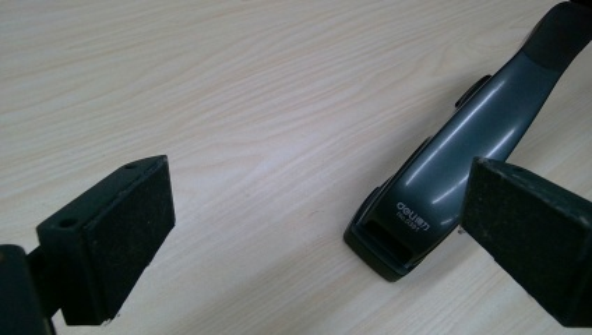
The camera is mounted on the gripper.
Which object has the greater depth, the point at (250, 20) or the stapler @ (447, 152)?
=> The point at (250, 20)
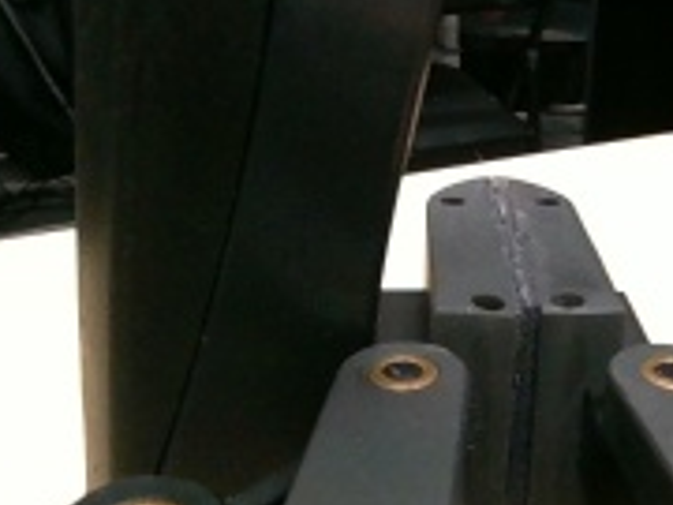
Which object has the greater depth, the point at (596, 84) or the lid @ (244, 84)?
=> The point at (596, 84)
